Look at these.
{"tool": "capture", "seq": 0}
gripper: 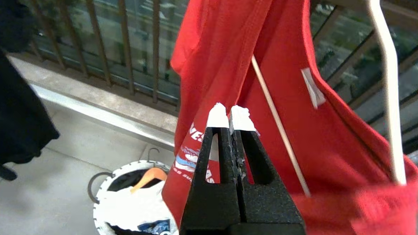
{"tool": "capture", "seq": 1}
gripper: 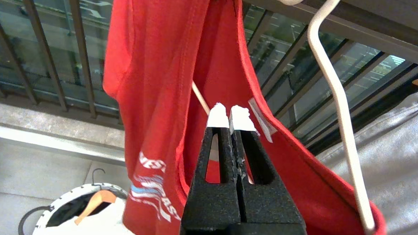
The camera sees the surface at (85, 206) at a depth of 90 centimetres.
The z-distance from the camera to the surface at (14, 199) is 112 centimetres.
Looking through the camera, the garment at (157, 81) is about 21 centimetres away.
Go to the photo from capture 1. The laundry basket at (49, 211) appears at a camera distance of 85 centimetres.
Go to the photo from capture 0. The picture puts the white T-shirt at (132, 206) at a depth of 94 centimetres.
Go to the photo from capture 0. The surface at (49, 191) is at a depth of 121 centimetres.
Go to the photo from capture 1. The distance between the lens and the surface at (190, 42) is 15 centimetres.
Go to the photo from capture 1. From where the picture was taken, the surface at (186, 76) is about 16 centimetres away.
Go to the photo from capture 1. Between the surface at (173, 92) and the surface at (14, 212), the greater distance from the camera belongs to the surface at (14, 212).
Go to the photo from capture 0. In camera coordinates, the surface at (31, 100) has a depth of 62 centimetres.
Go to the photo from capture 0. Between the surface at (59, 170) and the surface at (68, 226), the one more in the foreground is the surface at (68, 226).
